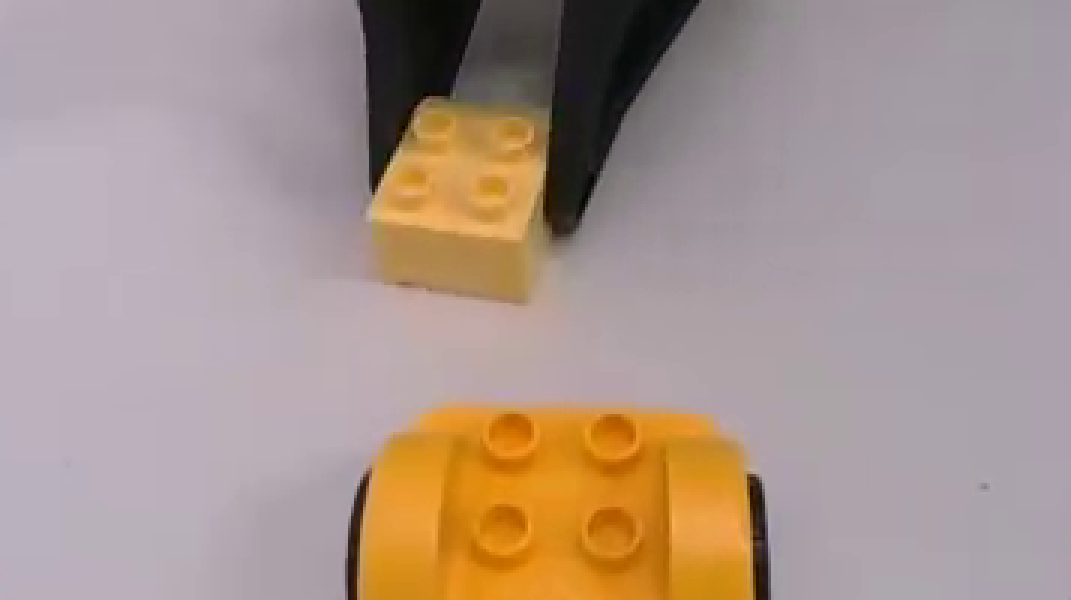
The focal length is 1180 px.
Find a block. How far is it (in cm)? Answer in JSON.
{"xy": [454, 214], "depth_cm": 22.6}
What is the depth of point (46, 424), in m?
0.220
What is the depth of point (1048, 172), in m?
0.249
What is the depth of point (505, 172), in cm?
22.9
